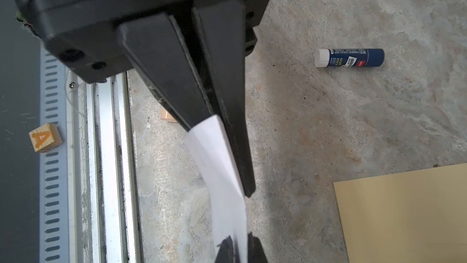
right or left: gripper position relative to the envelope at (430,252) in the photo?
left

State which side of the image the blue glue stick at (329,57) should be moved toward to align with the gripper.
left

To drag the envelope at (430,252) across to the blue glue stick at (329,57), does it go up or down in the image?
up

